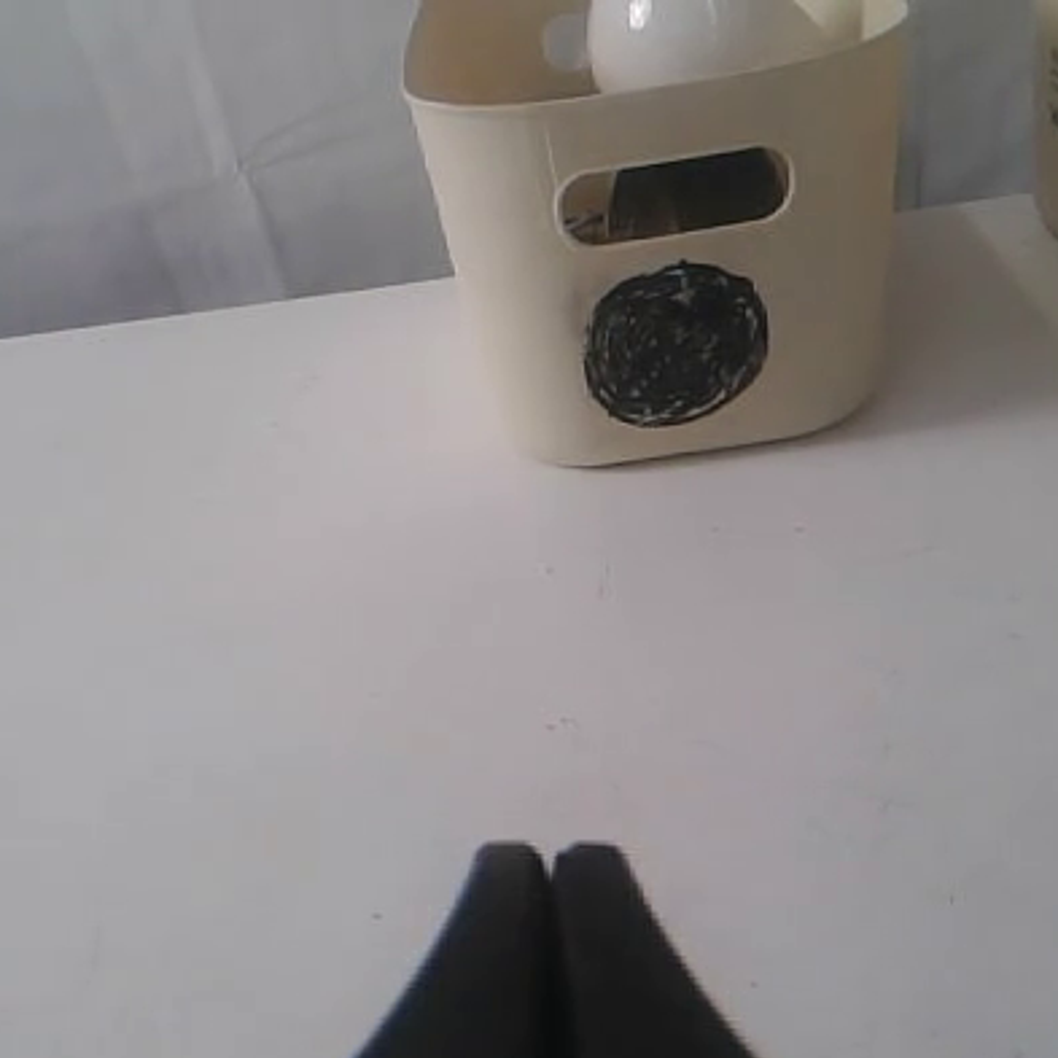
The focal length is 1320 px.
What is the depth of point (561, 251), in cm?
44.8
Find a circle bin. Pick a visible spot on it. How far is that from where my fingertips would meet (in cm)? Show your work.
Where the fingertips would meet: at (551, 939), depth ~ 12.0 cm
Circle bin: at (701, 329), depth ~ 46.9 cm
Forward = object depth - fingertip depth = 46.9 - 12.0 = 34.9 cm
Right of the fingertips ~ 5.8 cm
Down from the fingertips ~ -12.3 cm
Total distance = sqrt(forward**2 + right**2 + down**2) = sqrt(34.9**2 + 5.8**2 + (-12.3)**2) = 37.5 cm
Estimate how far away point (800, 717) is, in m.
0.382
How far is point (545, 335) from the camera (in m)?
0.471
